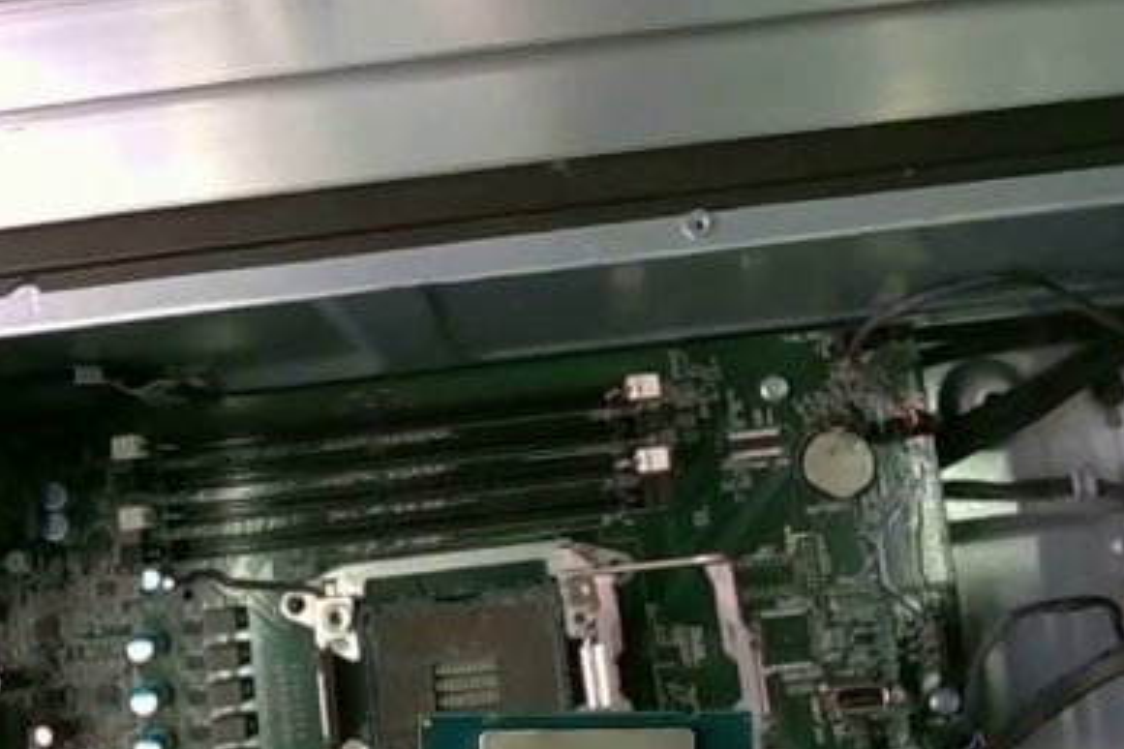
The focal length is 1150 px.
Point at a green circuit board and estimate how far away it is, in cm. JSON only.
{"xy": [747, 460], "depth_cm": 33.6}
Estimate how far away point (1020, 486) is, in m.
0.346
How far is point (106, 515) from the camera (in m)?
0.340
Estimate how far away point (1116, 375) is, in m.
0.344
